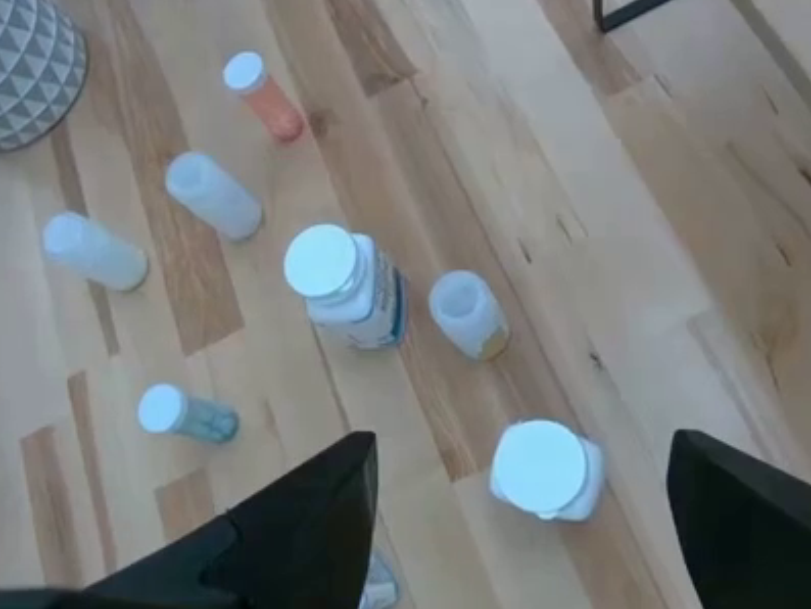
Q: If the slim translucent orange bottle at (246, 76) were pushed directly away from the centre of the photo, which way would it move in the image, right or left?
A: left
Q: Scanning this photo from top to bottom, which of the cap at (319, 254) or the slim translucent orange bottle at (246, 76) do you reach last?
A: the cap
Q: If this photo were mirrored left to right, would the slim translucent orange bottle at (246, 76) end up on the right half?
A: yes
